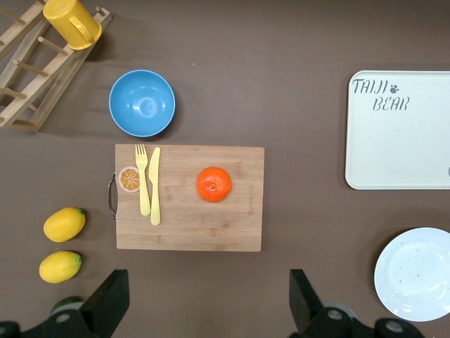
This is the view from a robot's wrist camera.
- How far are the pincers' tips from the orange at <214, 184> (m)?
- 0.388 m
